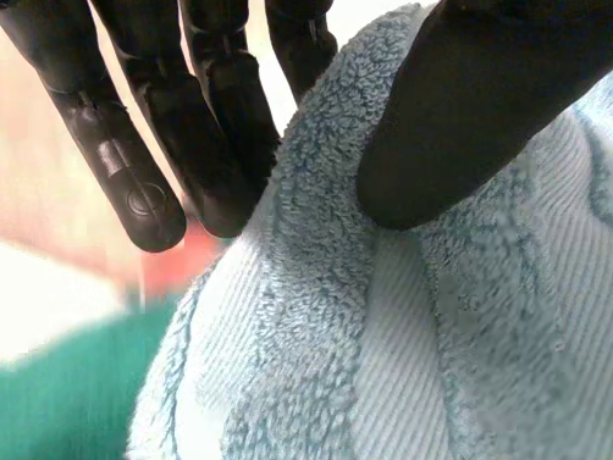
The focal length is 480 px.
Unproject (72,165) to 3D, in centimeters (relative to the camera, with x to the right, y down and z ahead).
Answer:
(-34.3, -9.5, 68.6)

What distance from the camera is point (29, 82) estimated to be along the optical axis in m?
0.625

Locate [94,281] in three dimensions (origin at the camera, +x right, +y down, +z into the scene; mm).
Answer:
(-329, 80, 726)

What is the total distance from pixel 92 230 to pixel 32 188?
0.105m

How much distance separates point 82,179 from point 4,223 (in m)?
0.126

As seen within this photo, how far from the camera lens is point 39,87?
2.078 ft

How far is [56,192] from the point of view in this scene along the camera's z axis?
68.9 centimetres

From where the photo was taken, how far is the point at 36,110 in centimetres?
64.0

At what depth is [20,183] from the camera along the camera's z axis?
663 millimetres

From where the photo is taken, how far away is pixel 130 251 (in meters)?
0.771

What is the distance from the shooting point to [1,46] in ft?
1.960

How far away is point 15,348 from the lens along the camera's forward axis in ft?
1.756

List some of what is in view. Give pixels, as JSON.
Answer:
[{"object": "green cloth", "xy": [3, 443]}]
